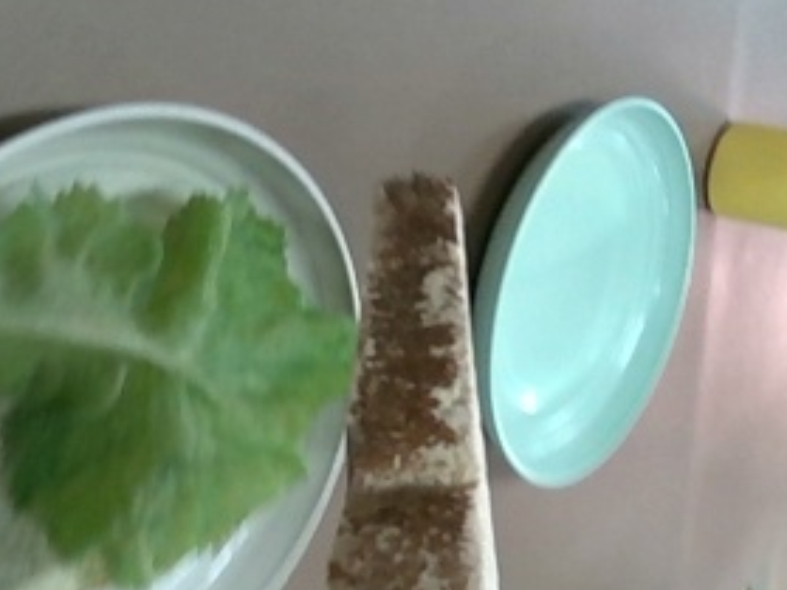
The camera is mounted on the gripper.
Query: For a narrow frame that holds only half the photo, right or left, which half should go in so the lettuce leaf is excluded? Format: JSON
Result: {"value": "right"}
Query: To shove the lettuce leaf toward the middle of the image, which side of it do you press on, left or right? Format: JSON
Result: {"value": "left"}
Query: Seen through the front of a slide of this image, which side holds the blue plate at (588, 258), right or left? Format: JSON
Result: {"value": "right"}
